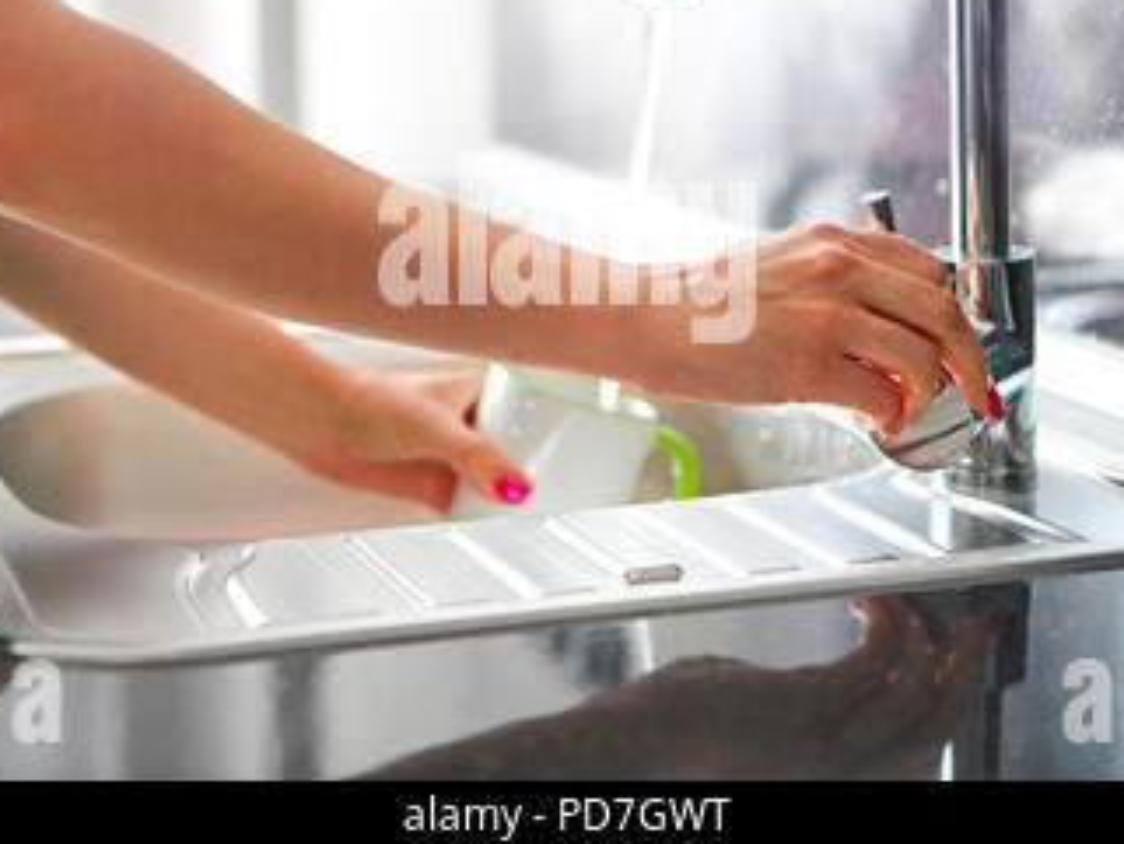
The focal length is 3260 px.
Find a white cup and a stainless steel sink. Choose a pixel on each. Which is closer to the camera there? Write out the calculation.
White cup: at (572, 443), depth ≈ 172.2 cm
Stainless steel sink: at (341, 565), depth ≈ 139.4 cm
Depths: 139.4 < 172.2
Closer to the camera: stainless steel sink
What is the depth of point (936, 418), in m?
1.415
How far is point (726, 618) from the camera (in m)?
1.338
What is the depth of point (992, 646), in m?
1.309
